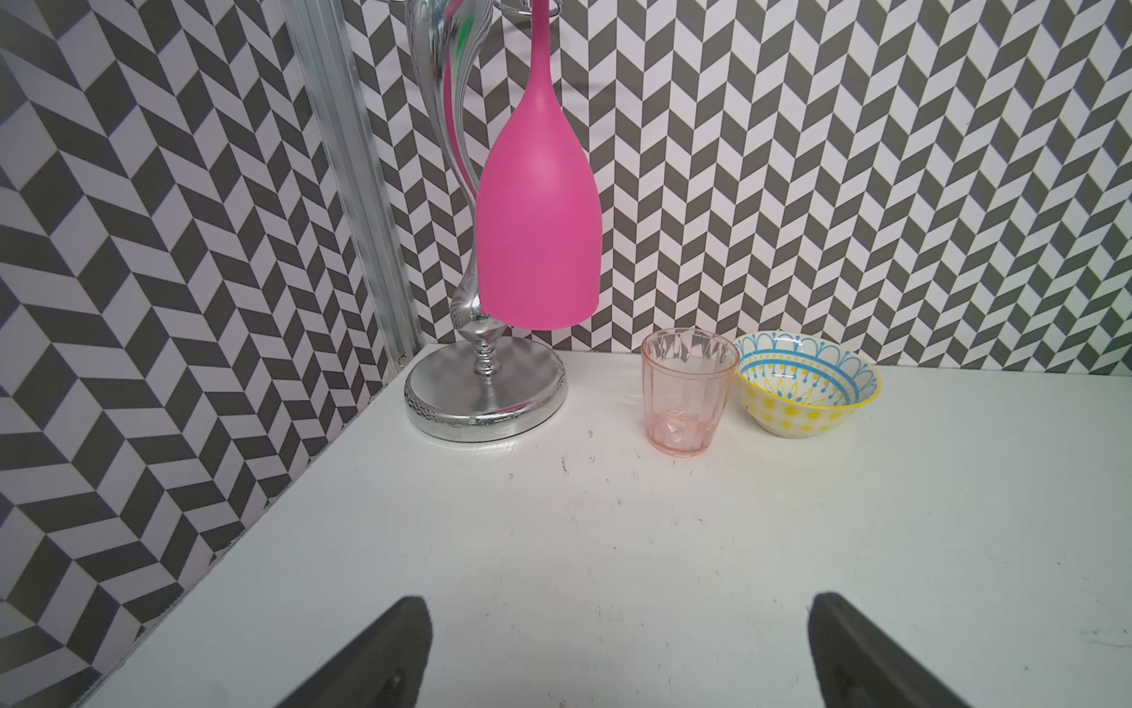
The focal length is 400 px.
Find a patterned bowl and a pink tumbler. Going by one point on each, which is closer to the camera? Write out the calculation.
Patterned bowl: at (808, 382), depth ≈ 39.5 cm
Pink tumbler: at (536, 202), depth ≈ 22.2 cm
Compare the depths: 22.2 < 39.5
Closer: pink tumbler
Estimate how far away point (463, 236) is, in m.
0.45
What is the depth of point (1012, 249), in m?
0.41
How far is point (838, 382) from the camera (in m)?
0.37
